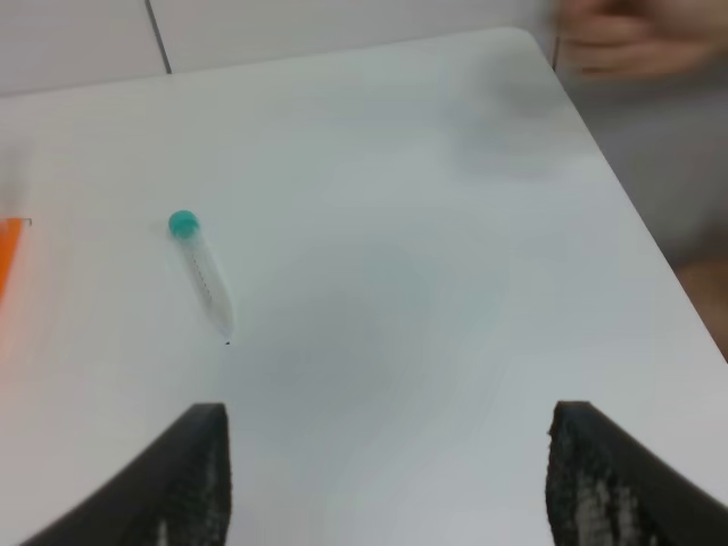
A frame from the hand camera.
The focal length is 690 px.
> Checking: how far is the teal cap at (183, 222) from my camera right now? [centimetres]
53.9 cm.
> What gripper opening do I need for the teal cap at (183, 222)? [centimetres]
2.2 cm.
